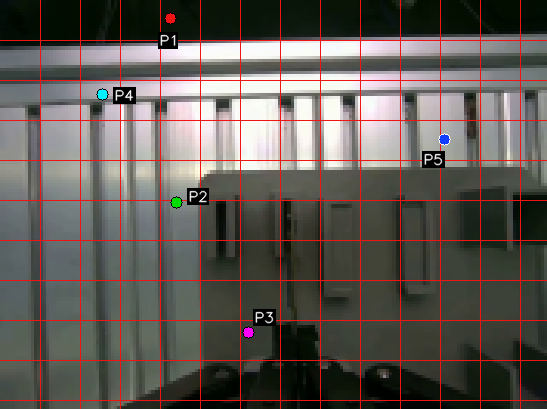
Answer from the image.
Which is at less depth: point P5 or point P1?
Point P5

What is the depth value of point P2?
0.212 meters

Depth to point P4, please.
0.211 meters

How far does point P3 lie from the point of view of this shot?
0.203 meters

